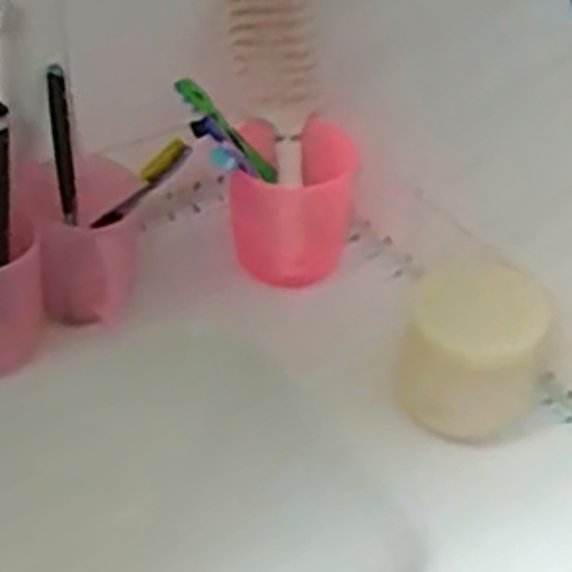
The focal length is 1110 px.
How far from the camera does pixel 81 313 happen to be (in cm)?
82.4

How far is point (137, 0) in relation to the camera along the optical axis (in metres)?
0.867

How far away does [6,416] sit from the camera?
81.4 centimetres

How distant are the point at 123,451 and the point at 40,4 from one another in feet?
1.080

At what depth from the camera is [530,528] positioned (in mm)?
729

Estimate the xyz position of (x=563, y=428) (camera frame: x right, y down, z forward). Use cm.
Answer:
(20.0, 10.3, 78.9)

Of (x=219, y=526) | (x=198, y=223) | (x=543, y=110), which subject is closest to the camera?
(x=543, y=110)

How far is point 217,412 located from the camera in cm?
86.5

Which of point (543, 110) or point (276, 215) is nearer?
point (543, 110)

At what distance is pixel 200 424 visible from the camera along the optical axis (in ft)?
2.827

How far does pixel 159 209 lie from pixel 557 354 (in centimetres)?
36.4

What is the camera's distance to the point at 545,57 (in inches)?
28.23

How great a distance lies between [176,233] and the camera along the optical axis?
0.957 meters

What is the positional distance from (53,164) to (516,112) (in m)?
0.331

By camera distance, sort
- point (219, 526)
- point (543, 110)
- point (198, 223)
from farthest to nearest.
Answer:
point (198, 223) → point (219, 526) → point (543, 110)

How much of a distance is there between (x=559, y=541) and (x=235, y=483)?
26.3 centimetres

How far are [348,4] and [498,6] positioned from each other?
14.0cm

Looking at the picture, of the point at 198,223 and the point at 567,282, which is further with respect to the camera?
the point at 198,223

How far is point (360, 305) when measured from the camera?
2.948 ft

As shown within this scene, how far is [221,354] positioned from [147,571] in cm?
17.4

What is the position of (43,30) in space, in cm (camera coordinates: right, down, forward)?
(-17.7, -18.8, 83.9)

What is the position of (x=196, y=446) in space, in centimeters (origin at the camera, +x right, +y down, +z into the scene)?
(-6.9, 12.3, 85.5)

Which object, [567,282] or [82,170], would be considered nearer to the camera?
[567,282]
